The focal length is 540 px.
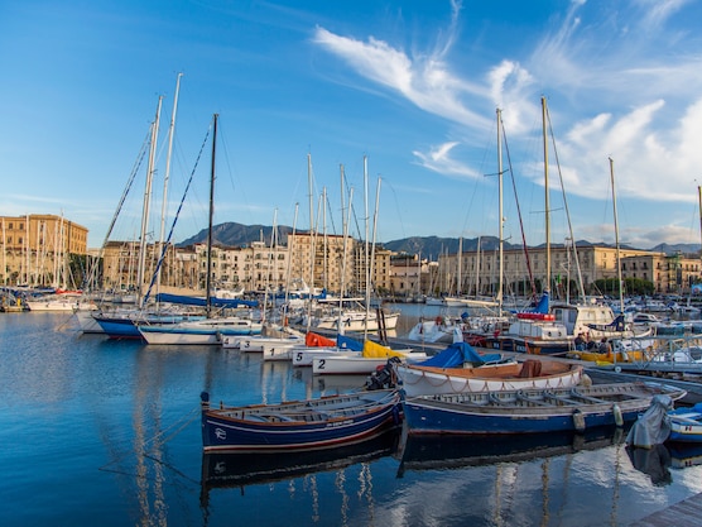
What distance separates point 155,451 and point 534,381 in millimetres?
14126

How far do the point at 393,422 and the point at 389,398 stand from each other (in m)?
0.85

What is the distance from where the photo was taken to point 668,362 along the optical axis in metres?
25.7

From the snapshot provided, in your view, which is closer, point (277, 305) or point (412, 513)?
point (412, 513)

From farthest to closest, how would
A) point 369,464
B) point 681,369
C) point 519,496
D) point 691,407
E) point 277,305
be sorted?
1. point 277,305
2. point 681,369
3. point 691,407
4. point 369,464
5. point 519,496

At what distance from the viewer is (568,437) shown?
18871 millimetres

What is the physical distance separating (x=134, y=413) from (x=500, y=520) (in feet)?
48.3

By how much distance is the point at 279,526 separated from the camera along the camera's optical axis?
11.8 metres

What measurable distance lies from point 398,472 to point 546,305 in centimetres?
2261

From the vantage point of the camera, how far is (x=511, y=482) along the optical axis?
48.1 feet

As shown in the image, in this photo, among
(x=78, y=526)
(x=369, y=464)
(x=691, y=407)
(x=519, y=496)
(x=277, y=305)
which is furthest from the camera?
(x=277, y=305)

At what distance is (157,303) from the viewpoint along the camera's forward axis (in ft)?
153

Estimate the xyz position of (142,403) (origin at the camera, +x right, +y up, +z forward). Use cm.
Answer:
(-877, -589, 2267)

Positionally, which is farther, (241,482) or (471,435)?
(471,435)

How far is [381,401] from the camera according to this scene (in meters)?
19.2

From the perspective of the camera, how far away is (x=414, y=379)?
20539 millimetres

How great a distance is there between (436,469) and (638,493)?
5.22 meters

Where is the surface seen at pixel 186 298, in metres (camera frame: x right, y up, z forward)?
(-14.72, -3.18, 48.25)

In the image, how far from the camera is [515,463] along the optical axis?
16299 millimetres

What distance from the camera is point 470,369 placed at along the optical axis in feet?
71.2

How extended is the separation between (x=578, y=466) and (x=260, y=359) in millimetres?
23760

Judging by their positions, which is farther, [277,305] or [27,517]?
[277,305]

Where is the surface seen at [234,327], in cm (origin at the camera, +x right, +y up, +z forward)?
(-939, -519, 4339)
